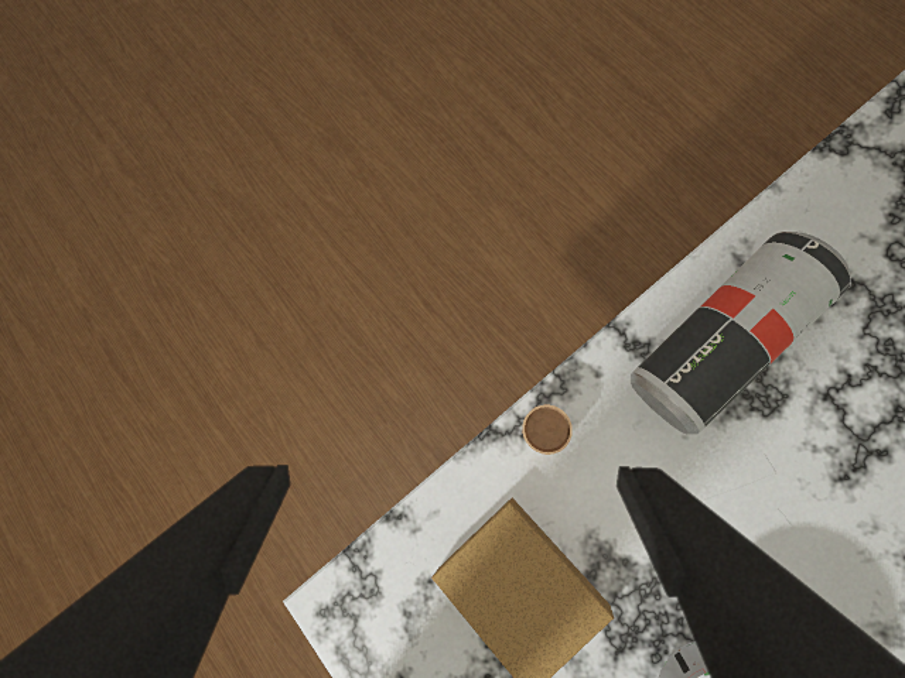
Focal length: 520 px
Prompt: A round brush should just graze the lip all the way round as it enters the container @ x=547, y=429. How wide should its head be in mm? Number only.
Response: 29

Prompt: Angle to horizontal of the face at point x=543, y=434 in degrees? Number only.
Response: 0

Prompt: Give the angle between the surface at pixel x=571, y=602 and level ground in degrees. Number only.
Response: 0

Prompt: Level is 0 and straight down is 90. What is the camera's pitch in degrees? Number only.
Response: 77

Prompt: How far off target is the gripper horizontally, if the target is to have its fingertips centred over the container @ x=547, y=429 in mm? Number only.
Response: 20

